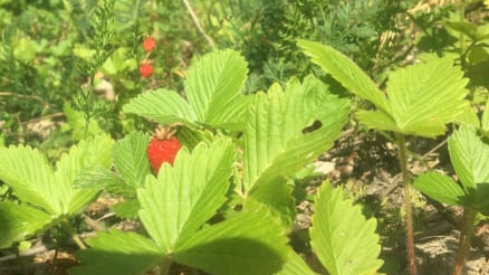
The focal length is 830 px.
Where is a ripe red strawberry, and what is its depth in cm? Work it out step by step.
Location: (162, 148)
Edge pixels: (153, 172), (170, 129)
Span in pixels = √((170 − 153)² + (172 − 129)²) = 46 px
Actual span ≈ 1.8 cm
Depth = focal length × actual span / span in pixels = 830 × 1.8 / 46 = 32.5 cm
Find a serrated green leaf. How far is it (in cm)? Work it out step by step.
Location: (238, 246)
Edge pixels: (173, 258), (286, 238)
Span in pixels = √((286 − 173)² + (258 − 238)²) = 115 px
Actual span ≈ 3.5 cm
Depth = focal length × actual span / span in pixels = 830 × 3.5 / 115 = 25.3 cm
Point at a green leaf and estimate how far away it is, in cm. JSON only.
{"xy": [357, 268], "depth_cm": 27.3}
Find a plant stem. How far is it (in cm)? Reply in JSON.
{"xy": [409, 220], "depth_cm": 30.6}
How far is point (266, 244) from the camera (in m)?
0.253
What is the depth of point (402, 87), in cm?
30.7
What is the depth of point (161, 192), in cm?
26.8
